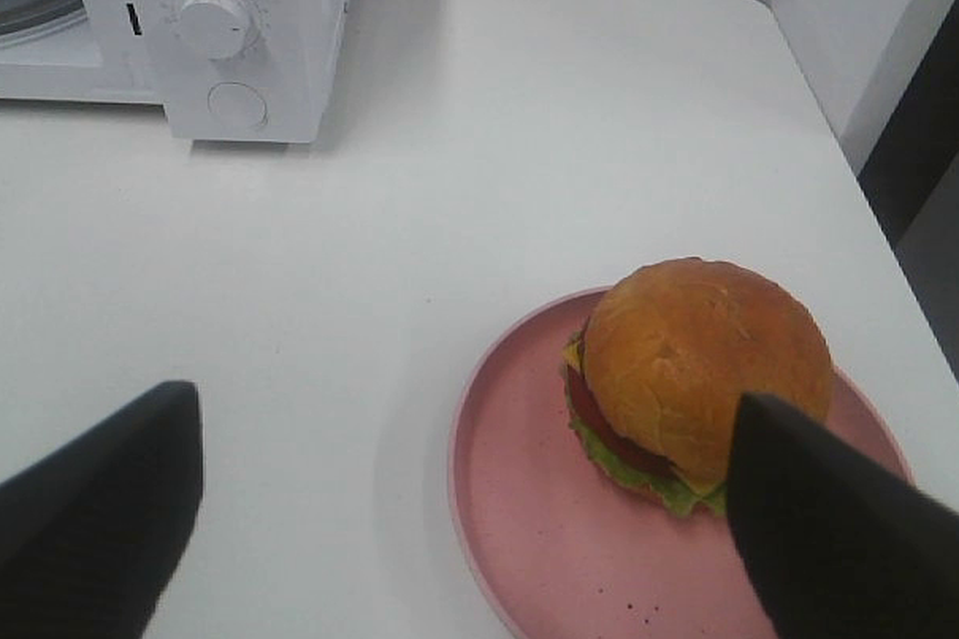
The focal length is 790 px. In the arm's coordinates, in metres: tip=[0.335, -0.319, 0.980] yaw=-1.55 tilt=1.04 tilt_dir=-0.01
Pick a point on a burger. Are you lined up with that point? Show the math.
Burger: at (699, 376)
Spot straight below the gripper: below the image
Error right in the image ≈ 0.094 m
Error up in the image ≈ 0.091 m
Image right, in the arm's axes = (cos(yaw), sin(yaw)) = (cos(-1.55), sin(-1.55)) = (0.021, -1.000)
Image up, in the arm's axes = (-sin(yaw), cos(yaw)) = (1.000, 0.021)
Move = error right × image right + error up × image up = 0.094 × (0.021, -1.000) + 0.091 × (1.000, 0.021) = (0.093, -0.092) m
New position = tip + move = (0.335, -0.319) + (0.093, -0.092) = (0.428, -0.411) m
Length of the move = √(0.093² + (-0.092)²) = 0.131 m
Lined up (within 0.02 m)? 0.131 ≥ 0.02, so no
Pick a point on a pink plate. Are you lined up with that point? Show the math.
Pink plate: at (522, 519)
Spot straight below the gripper: below the image
Error right in the image ≈ 0.037 m
Error up in the image ≈ 0.067 m
Image right, in the arm's axes = (cos(yaw), sin(yaw)) = (cos(-1.55), sin(-1.55)) = (0.021, -1.000)
Image up, in the arm's axes = (-sin(yaw), cos(yaw)) = (1.000, 0.021)
Move = error right × image right + error up × image up = 0.037 × (0.021, -1.000) + 0.067 × (1.000, 0.021) = (0.068, -0.036) m
New position = tip + move = (0.335, -0.319) + (0.068, -0.036) = (0.403, -0.355) m
Length of the move = √(0.068² + (-0.036)²) = 0.077 m
Lined up (within 0.02 m)? 0.077 ≥ 0.02, so no
